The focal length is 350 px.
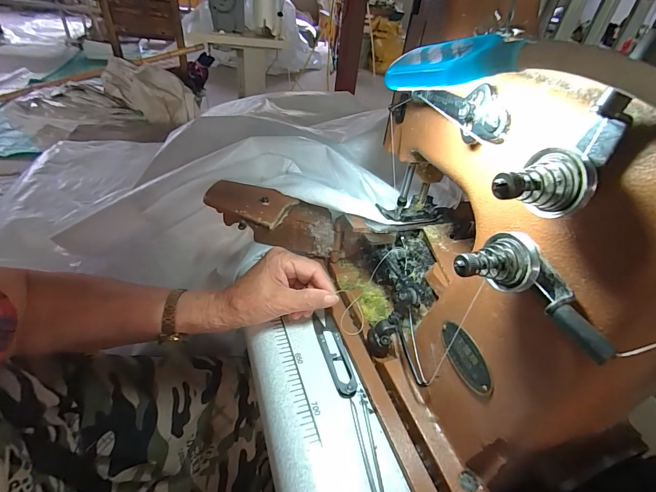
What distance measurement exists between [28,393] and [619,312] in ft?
1.603

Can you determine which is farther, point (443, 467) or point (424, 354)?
point (424, 354)

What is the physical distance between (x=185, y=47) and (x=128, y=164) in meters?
1.112

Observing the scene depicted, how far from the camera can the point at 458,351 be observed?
0.835 ft

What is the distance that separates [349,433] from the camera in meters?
0.284

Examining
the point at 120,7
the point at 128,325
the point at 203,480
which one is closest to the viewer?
the point at 128,325

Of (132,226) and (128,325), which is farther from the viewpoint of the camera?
(132,226)

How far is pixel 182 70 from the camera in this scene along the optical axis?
1996mm

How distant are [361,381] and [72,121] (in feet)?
5.688

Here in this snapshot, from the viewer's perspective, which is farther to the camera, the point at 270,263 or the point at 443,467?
the point at 270,263

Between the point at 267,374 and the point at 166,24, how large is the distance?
209.5 cm

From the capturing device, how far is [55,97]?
1.479m

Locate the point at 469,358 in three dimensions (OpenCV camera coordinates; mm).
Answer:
(100, 80, 244)

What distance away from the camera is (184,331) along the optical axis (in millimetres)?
346

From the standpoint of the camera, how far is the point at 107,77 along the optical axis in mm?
1631

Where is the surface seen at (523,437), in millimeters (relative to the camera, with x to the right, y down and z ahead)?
(120, 118, 213)

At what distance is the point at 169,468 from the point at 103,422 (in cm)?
11.1

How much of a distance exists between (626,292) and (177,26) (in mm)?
2202

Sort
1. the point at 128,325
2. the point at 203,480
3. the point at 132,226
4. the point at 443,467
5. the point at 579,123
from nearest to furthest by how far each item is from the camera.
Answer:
the point at 579,123 < the point at 443,467 < the point at 128,325 < the point at 132,226 < the point at 203,480

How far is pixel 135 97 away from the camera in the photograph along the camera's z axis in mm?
1614

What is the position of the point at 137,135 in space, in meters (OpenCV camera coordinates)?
(-0.735, -0.429, 1.341)

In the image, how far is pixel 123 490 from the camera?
46.5cm

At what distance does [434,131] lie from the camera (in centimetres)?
25.9
